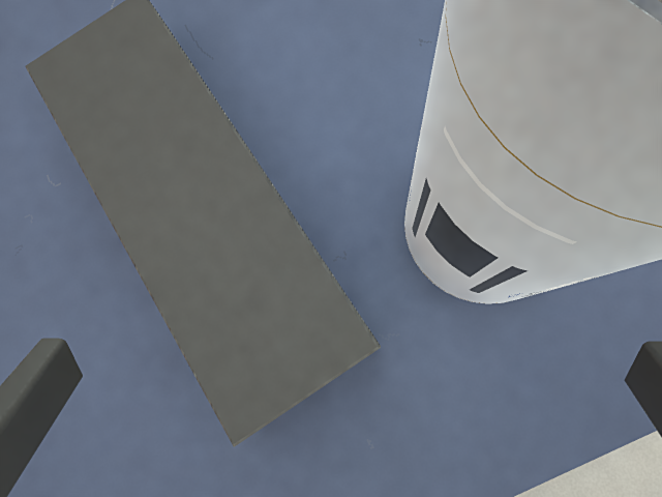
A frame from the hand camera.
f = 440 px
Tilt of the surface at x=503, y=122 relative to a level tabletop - 90°
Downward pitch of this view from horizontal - 77°
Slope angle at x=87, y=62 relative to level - 0°
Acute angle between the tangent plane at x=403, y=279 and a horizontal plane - 0°
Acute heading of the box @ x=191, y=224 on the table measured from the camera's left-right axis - 57°
